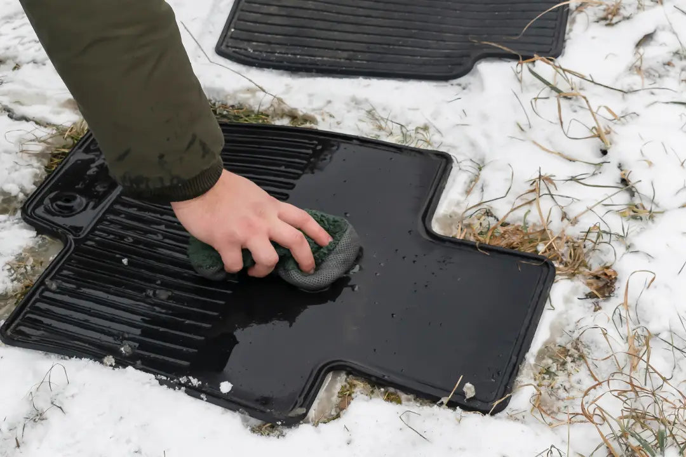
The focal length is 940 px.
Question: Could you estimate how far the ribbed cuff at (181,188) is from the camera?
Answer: 832 mm.

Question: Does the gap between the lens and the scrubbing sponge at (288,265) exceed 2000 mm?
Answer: No.

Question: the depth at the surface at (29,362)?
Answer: 954 mm.

